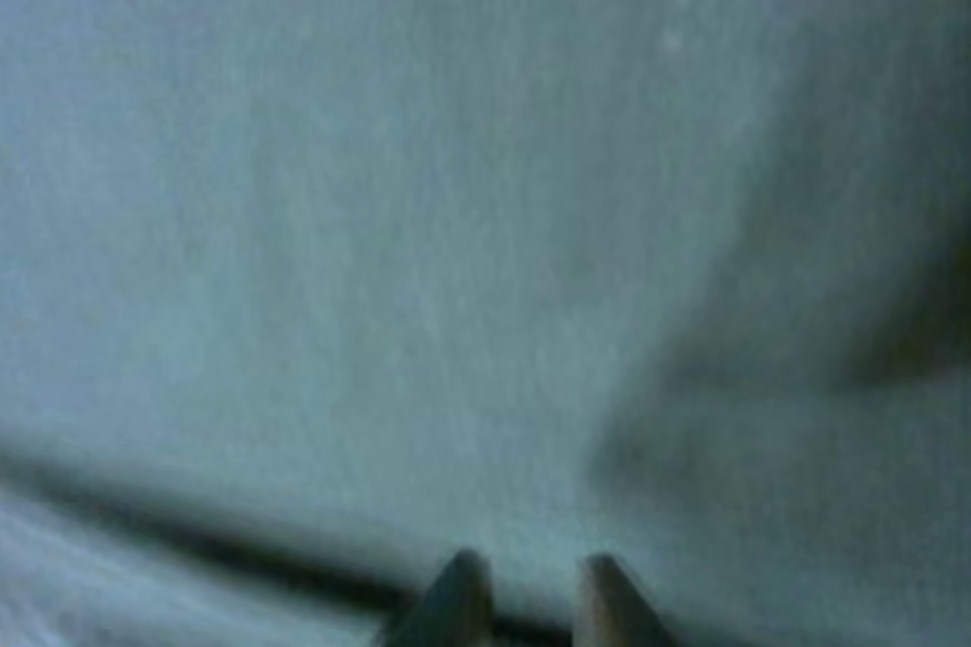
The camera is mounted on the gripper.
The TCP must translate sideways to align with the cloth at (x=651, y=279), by two centimetres right.
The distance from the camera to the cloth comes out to eleven centimetres.
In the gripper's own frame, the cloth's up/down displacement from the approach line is four centimetres up.
